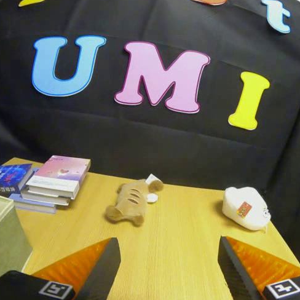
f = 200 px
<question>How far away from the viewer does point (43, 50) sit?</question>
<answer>Around 74 cm</answer>
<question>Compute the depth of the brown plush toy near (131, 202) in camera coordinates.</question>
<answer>Around 59 cm</answer>
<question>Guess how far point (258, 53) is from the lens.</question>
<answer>Around 71 cm</answer>
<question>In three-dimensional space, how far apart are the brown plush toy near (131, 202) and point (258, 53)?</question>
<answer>Around 88 cm</answer>
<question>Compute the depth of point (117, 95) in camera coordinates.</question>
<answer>Around 80 cm</answer>
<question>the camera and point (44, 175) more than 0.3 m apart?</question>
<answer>Yes</answer>
